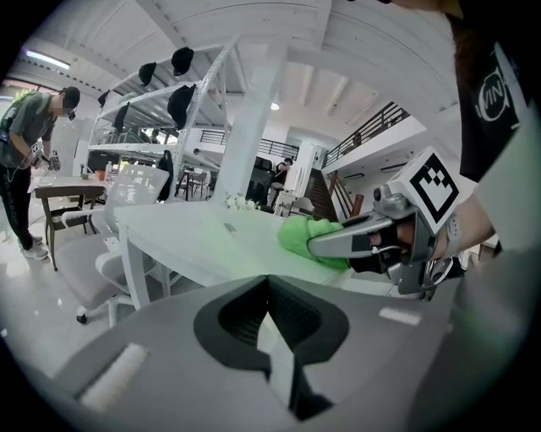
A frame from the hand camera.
Estimate the real-world distance between the cloth at column 308, row 236 and the spot at column 312, row 114. A rough figure will do.
~6.7 m

Estimate the real-world distance between the spot at column 368, row 156 and the spot at column 305, row 111. A rough figure will do.
~3.8 m

Estimate the real-world distance between the spot at column 311, row 121 and the spot at column 268, row 173. A rough figure will do.
~5.1 m

Estimate the real-world distance between the spot at column 188, row 208 and the spot at column 302, row 121. A rough figure will do.
~6.4 m

Which of the spot at column 312, row 114 and the cloth at column 308, row 236 is the camera farther from?
the spot at column 312, row 114

Need to know if the spot at column 368, row 156 is further from the camera than the spot at column 188, row 208.
yes

